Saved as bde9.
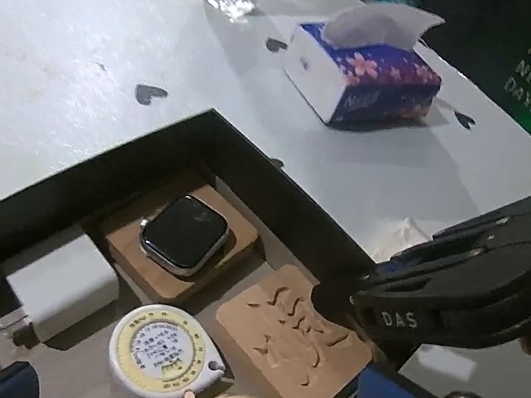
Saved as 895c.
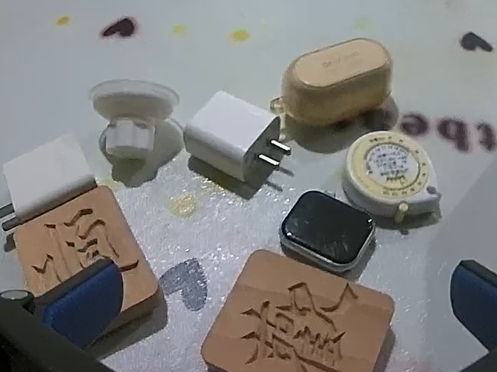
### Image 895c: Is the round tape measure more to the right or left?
Right.

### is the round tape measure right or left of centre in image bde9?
Left.

